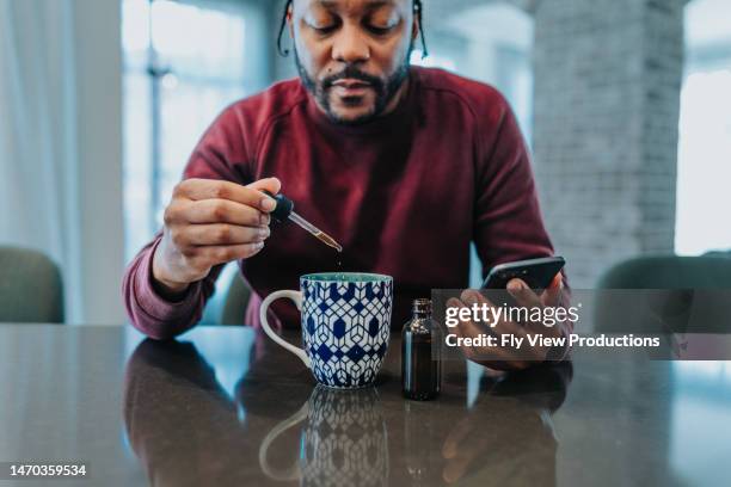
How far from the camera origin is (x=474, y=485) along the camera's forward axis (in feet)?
1.43

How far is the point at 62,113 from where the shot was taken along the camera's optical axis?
224 cm

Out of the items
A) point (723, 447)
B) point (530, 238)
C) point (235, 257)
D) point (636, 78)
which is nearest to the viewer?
point (723, 447)

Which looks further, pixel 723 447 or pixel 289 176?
pixel 289 176

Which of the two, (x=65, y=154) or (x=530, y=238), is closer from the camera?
(x=530, y=238)

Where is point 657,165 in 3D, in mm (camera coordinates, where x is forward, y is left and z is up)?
(3008, -1463, 392)

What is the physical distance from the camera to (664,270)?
1200 mm

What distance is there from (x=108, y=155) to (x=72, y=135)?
0.14 m

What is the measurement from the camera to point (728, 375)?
0.74 metres

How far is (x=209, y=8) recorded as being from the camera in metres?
3.87

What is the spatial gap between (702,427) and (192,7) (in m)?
3.87

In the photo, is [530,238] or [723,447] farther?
[530,238]

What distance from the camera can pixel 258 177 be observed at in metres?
1.07

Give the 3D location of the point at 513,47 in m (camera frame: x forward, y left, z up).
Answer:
(4.20, -1.03, 1.38)

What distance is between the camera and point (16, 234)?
2146 mm

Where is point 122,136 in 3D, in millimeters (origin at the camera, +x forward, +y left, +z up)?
(2367, 958, 421)

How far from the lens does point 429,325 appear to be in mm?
617

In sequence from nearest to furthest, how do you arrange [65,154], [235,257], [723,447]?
[723,447] → [235,257] → [65,154]

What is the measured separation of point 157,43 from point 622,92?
8.70ft

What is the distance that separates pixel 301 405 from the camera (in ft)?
1.98

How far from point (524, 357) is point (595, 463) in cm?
24

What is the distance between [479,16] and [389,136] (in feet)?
10.9

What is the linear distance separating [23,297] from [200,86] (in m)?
2.90
